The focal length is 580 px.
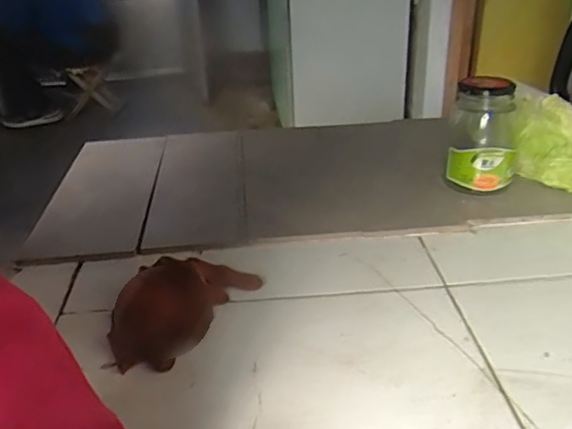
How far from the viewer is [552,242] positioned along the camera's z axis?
67.7cm

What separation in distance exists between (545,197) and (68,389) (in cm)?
67.7

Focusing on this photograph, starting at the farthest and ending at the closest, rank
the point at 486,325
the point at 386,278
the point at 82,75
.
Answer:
the point at 82,75 > the point at 386,278 > the point at 486,325

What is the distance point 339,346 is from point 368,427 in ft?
0.322

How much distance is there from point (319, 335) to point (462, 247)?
0.744ft

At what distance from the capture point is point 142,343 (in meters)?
0.534

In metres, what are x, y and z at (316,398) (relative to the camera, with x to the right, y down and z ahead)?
(0.025, 0.152, 0.482)

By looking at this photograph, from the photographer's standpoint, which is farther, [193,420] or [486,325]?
[486,325]

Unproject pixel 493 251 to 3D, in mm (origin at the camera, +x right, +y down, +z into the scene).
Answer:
(237, 42, 669)

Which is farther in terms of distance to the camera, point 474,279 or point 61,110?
point 61,110

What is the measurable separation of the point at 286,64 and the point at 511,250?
1.717 m

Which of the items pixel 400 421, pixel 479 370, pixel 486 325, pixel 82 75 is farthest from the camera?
pixel 82 75

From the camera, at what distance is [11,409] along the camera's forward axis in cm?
27.1

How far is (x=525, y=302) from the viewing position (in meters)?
0.588

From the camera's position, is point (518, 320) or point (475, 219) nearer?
point (518, 320)

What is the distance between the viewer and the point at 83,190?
2.737 feet

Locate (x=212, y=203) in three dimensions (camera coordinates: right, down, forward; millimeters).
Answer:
(-105, -16, 839)

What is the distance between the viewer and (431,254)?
0.664 m

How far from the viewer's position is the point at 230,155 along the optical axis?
35.84 inches

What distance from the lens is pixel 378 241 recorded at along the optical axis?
0.687 metres

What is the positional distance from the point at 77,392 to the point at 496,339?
38.2 cm

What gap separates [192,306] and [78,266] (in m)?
0.183

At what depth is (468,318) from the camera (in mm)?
566
